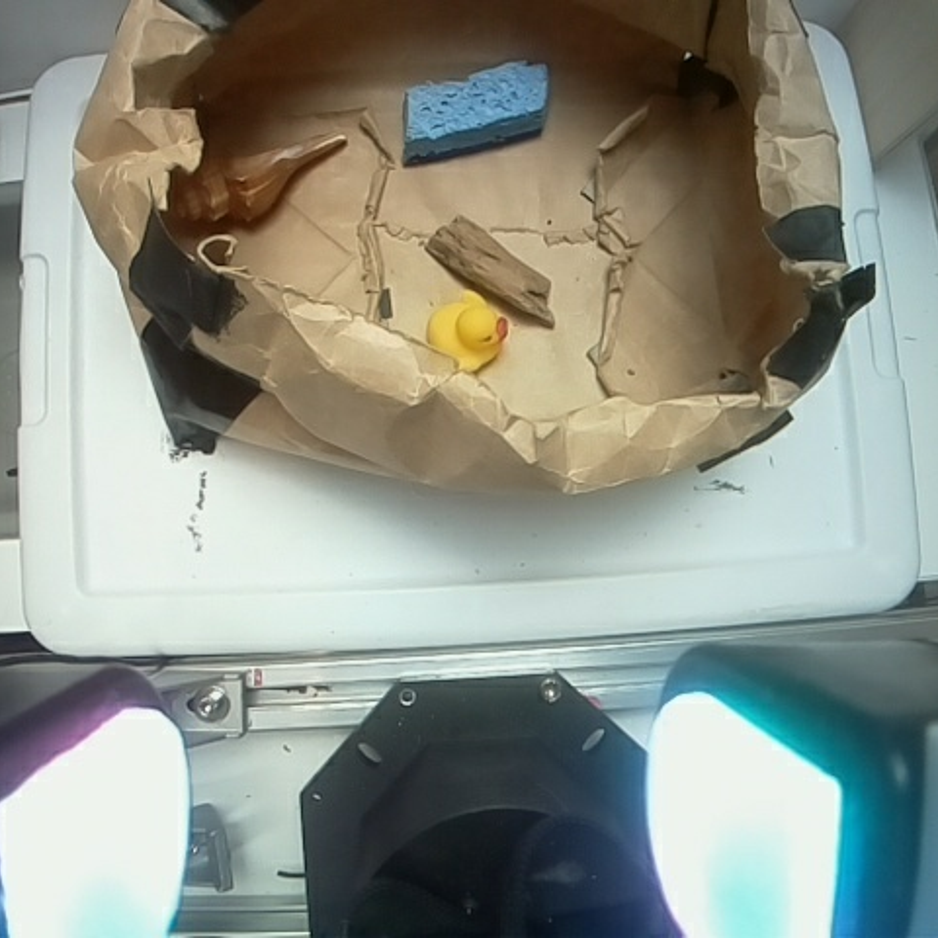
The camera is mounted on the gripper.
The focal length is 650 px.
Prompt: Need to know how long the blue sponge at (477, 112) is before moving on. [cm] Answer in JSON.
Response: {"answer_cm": 6.6}

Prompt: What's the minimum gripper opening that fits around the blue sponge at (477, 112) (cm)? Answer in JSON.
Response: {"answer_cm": 3.2}

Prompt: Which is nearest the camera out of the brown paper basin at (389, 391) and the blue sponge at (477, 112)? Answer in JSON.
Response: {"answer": "brown paper basin"}

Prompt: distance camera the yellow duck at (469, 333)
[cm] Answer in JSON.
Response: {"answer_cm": 27.5}

